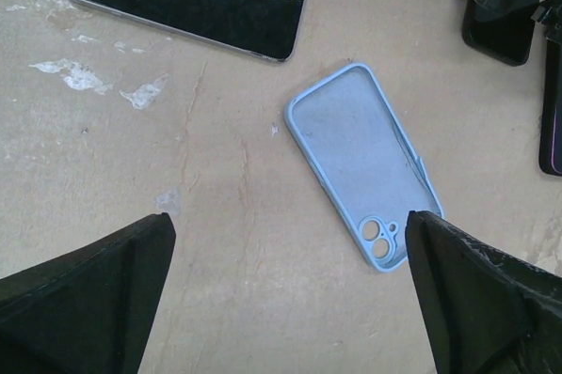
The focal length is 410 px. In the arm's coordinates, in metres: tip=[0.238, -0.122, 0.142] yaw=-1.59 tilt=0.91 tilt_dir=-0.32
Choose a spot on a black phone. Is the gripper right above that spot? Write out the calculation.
Black phone: at (495, 33)
Spot straight below the gripper: (230, 193)
Gap right in the picture ~ 0.223 m
Gap up in the picture ~ 0.131 m
Picture right, in the arm's axes = (cos(yaw), sin(yaw)) = (cos(-1.59), sin(-1.59)) = (-0.019, -1.000)
Picture up, in the arm's axes = (-sin(yaw), cos(yaw)) = (1.000, -0.019)
Move = gap right * picture right + gap up * picture up = 0.223 * (-0.019, -1.000) + 0.131 * (1.000, -0.019) = (0.127, -0.225) m
Target = tip + move = (0.238, -0.122) + (0.127, -0.225) = (0.365, -0.347) m
Length of the move = sqrt(0.127**2 + (-0.225)**2) = 0.258 m
Lined up (within 0.02 m)? 0.258 >= 0.02, so no
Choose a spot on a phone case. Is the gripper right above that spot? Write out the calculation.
Phone case: at (343, 124)
Spot straight below the gripper: (230, 193)
Gap right in the picture ~ 0.082 m
Gap up in the picture ~ 0.050 m
Picture right, in the arm's axes = (cos(yaw), sin(yaw)) = (cos(-1.59), sin(-1.59)) = (-0.019, -1.000)
Picture up, in the arm's axes = (-sin(yaw), cos(yaw)) = (1.000, -0.019)
Move = gap right * picture right + gap up * picture up = 0.082 * (-0.019, -1.000) + 0.050 * (1.000, -0.019) = (0.048, -0.083) m
Target = tip + move = (0.238, -0.122) + (0.048, -0.083) = (0.286, -0.205) m
Length of the move = sqrt(0.048**2 + (-0.083)**2) = 0.096 m
Lined up (within 0.02 m)? 0.096 >= 0.02, so no
